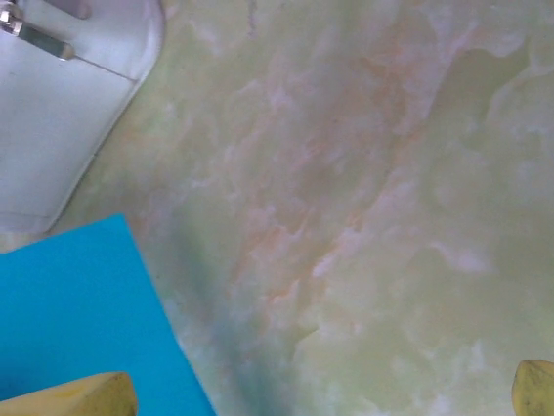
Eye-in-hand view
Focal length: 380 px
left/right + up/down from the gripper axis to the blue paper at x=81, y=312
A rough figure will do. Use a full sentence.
To line the gripper up with the blue paper at x=81, y=312 in its own frame, it should move 12 cm left and 4 cm down.
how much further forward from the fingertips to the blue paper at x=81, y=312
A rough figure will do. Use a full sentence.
To be level with the blue paper at x=81, y=312, the gripper must still advance 9 cm.
